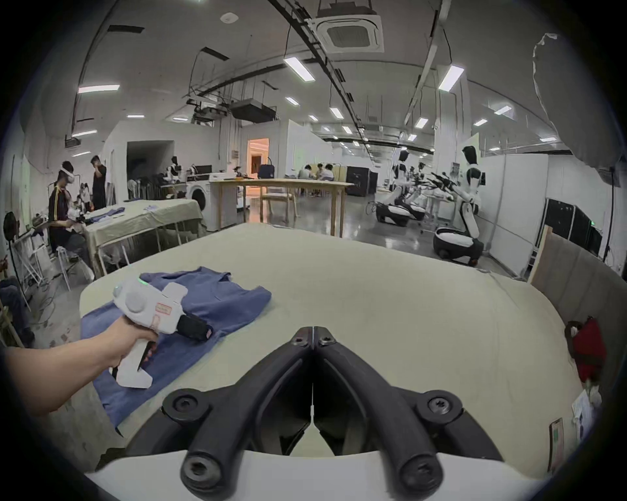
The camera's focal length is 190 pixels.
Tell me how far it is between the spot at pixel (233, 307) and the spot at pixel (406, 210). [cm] ~367.4 cm.
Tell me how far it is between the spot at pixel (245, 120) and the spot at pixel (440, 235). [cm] ~807.5 cm.
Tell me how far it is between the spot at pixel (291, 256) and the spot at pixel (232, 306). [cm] ~39.7 cm.
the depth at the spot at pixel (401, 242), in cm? ~255.9 cm.
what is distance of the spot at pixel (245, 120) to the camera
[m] ~6.181 m.
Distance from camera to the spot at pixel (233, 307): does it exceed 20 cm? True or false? True.
